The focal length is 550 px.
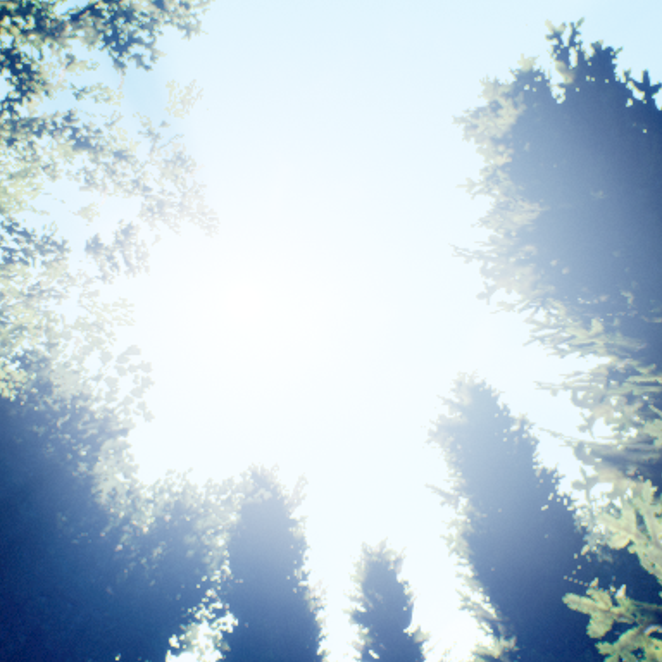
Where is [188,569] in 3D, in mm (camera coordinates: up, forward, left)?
(-12776, 30393, 7677)

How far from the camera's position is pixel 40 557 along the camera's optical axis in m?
26.0

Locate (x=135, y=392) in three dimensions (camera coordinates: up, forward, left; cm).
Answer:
(-374, 3487, 1232)

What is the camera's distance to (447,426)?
38264 mm

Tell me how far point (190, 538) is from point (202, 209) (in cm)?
2177

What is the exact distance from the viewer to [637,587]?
77595 mm

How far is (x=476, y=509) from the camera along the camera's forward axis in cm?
3436

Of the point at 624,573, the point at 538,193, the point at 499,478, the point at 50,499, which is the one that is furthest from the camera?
the point at 624,573

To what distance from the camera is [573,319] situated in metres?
9.19

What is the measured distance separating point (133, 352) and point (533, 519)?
26003 mm

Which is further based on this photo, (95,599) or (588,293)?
(95,599)

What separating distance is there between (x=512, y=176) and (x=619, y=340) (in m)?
4.90

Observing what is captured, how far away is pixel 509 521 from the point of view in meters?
32.5

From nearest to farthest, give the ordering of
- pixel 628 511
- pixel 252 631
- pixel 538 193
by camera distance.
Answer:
pixel 628 511
pixel 538 193
pixel 252 631

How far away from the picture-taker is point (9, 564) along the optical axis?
25.3 meters

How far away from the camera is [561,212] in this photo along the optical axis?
30.5ft

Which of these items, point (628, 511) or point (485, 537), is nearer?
point (628, 511)

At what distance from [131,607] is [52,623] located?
5.76m

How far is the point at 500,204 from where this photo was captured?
11.8 m

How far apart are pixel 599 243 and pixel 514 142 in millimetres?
3045

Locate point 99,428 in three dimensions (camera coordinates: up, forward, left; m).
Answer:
(-5.83, 33.90, 14.15)

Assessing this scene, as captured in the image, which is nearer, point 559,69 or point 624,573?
point 559,69

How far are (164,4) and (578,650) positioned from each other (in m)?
32.7
